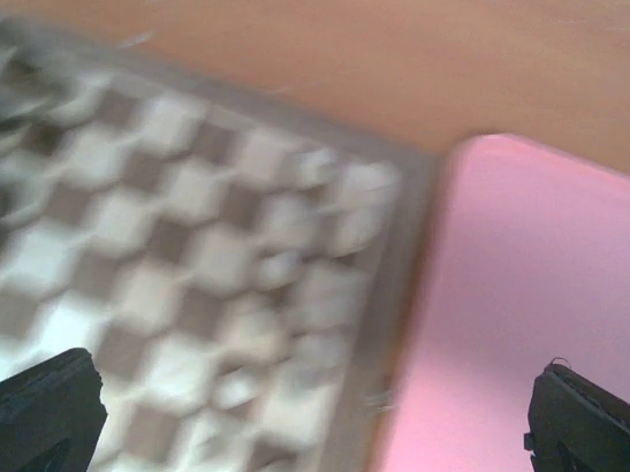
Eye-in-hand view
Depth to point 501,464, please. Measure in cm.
About 25.6 cm
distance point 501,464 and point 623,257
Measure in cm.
About 15.7 cm
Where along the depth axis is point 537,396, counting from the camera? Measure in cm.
About 9.1 cm
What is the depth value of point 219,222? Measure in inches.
About 9.8 in
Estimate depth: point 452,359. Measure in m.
About 0.267 m
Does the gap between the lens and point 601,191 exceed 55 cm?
No
